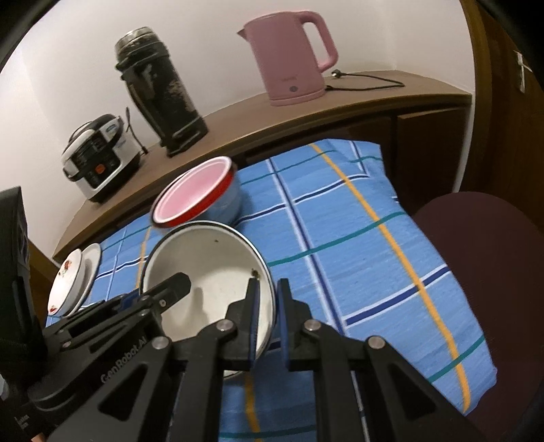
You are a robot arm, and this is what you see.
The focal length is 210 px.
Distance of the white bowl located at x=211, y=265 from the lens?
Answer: The depth is 0.169 m.
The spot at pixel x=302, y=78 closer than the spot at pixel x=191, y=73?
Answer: Yes.
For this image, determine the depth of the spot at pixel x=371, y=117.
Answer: I'd say 0.337 m.
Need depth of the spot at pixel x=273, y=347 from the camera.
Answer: I'd estimate 0.153 m.
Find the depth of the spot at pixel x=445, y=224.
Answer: Somewhere near 0.292 m.
